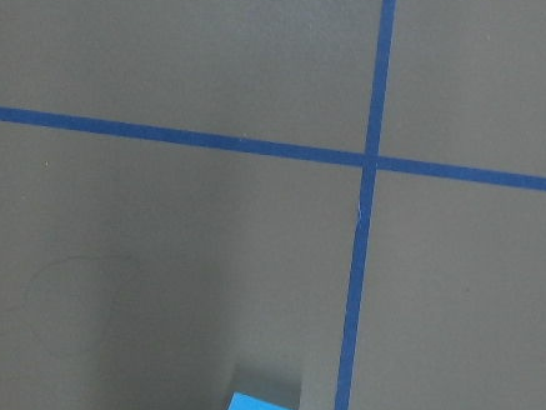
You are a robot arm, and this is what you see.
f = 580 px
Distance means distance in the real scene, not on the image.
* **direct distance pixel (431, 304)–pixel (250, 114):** 19.1 cm.
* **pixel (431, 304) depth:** 41.0 cm.
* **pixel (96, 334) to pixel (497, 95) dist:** 33.8 cm.
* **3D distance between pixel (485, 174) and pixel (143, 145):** 25.0 cm.
